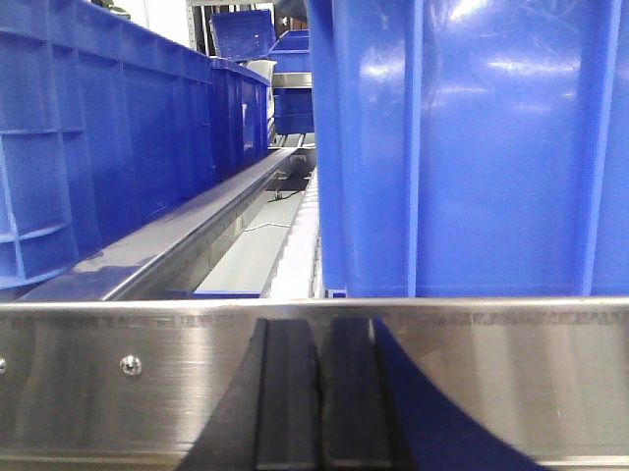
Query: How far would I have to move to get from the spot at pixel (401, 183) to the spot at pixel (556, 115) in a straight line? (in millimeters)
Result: Roughly 65 millimeters in a straight line.
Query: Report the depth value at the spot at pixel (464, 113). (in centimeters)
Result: That's 19.5 centimeters.
